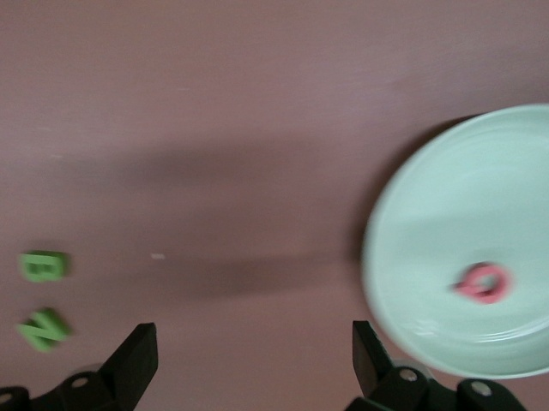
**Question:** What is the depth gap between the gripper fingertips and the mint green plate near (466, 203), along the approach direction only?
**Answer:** 3.2 in.

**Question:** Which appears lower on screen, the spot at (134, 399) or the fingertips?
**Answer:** The spot at (134, 399).

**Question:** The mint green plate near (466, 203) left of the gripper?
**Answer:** No.

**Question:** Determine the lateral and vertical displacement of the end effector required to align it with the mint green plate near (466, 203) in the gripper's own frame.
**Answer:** Right: 5.9 in, up: 2.1 in.

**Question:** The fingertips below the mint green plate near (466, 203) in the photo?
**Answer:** Yes.

